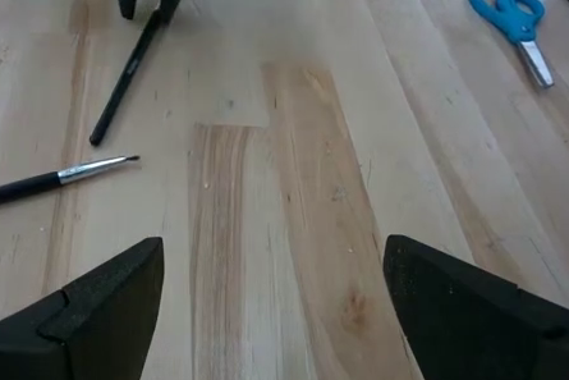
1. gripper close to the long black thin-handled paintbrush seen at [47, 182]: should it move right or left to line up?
left
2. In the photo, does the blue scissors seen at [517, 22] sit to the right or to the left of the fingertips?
right
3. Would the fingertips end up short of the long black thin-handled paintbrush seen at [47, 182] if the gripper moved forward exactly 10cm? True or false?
false
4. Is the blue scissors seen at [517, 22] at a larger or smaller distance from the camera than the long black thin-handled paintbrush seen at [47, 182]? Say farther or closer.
farther
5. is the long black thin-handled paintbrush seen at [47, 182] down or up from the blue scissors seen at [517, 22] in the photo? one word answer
down
